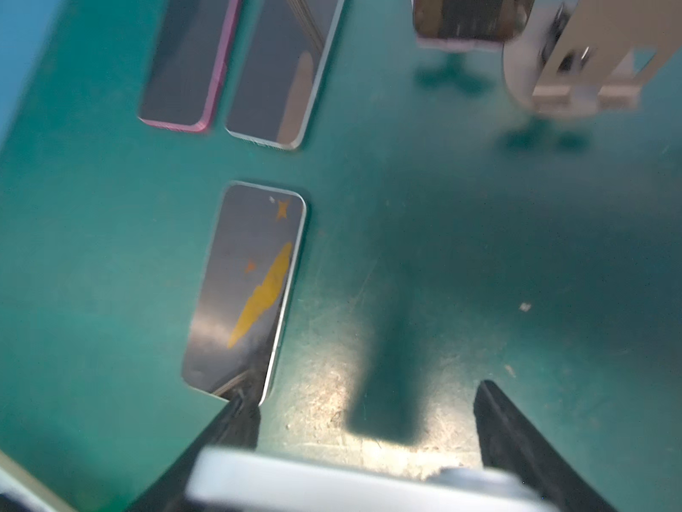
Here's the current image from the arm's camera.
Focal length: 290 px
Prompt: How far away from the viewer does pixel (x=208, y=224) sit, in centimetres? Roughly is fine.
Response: 24 centimetres

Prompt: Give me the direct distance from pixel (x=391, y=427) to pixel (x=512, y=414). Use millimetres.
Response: 139 millimetres

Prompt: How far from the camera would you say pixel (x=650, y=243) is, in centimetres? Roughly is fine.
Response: 17 centimetres

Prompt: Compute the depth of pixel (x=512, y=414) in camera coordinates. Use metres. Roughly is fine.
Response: 0.08 metres

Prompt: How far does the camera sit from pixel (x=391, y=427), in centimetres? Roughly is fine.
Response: 20 centimetres

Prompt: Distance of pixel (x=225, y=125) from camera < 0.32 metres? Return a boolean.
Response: true

